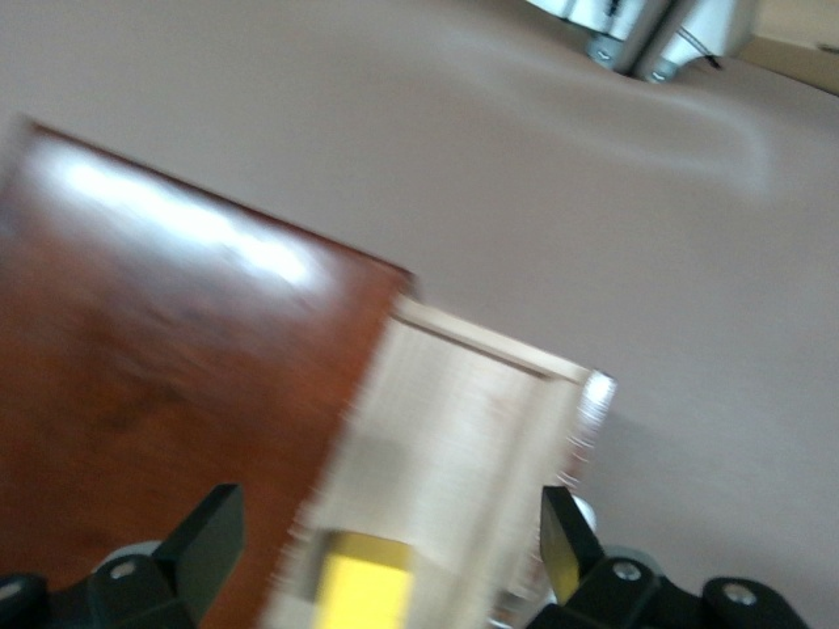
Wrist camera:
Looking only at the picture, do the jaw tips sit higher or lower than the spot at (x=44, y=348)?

Lower.

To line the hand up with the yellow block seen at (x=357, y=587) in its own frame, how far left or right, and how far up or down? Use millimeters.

Left 32 mm, down 122 mm.

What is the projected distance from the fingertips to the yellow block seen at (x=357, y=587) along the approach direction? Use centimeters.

~14.8 cm.

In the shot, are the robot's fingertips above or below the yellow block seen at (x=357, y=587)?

Above.

